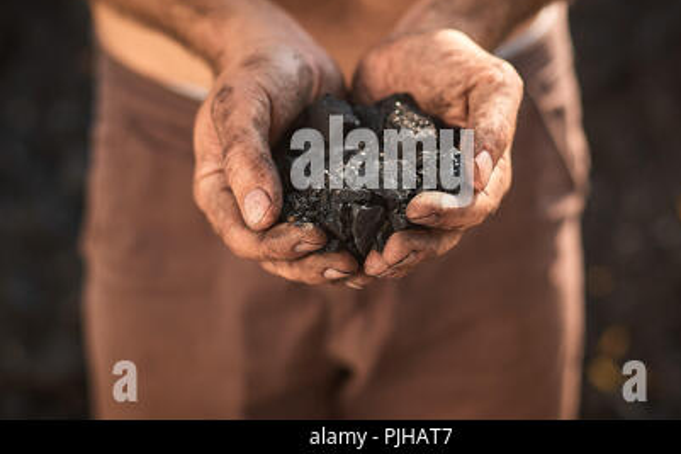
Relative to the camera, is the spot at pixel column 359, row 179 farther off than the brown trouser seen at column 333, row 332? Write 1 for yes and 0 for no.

0

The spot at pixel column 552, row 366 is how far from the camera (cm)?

roughly 85.1 centimetres

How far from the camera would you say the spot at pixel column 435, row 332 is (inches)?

roughly 32.5 inches

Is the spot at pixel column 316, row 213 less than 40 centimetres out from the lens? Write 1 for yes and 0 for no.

0

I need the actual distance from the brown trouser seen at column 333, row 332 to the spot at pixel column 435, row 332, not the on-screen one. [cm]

roughly 7.8 centimetres

